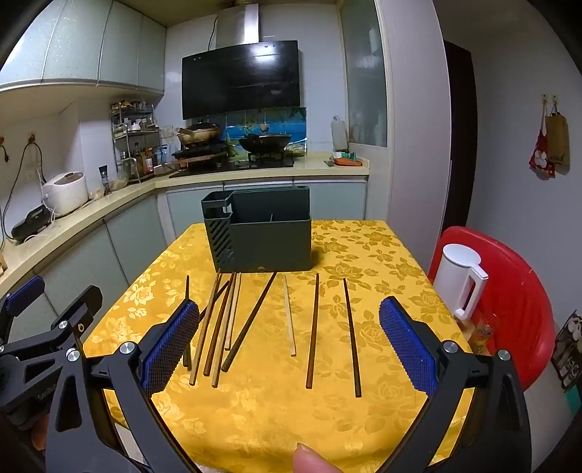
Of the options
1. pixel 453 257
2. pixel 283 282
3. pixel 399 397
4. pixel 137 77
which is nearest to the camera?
pixel 399 397

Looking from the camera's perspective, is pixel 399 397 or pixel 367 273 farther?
pixel 367 273

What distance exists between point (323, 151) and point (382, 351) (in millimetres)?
1518

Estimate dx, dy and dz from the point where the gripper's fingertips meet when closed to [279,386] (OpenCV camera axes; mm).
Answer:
(-12, 145, 103)

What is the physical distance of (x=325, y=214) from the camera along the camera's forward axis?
1.17 meters

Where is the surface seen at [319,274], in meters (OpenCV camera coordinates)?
(0.063, 0.073, 0.449)

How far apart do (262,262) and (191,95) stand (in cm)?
145.9

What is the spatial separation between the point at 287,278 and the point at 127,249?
2.927 ft

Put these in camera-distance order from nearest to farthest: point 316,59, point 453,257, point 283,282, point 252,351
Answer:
point 252,351 < point 283,282 < point 453,257 < point 316,59

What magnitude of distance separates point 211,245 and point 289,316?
215 mm

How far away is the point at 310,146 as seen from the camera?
1.53 metres

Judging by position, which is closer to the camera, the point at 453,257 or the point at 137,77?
the point at 453,257

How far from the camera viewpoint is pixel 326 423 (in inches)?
7.19

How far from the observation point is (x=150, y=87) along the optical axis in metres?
1.12

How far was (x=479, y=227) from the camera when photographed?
5.056 feet

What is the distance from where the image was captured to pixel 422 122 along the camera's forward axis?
2.284ft

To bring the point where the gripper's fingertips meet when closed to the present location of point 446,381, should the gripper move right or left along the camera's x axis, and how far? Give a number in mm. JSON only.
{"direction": "right", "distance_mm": 48}

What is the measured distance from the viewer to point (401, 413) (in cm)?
17.6

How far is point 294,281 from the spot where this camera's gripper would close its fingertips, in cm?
30.8

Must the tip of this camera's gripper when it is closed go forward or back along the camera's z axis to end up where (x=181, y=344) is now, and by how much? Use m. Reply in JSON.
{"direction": "back", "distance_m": 0.042}

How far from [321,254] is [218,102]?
1.35 meters

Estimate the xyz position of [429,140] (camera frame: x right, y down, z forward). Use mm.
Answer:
(580, -406, 726)

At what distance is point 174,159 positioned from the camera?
4.753ft

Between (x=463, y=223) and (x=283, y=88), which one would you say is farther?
(x=463, y=223)

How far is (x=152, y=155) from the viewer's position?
4.360ft

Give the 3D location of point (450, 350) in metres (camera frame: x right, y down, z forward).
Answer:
(0.059, 0.041, 0.059)

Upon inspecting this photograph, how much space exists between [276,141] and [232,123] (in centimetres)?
52.2
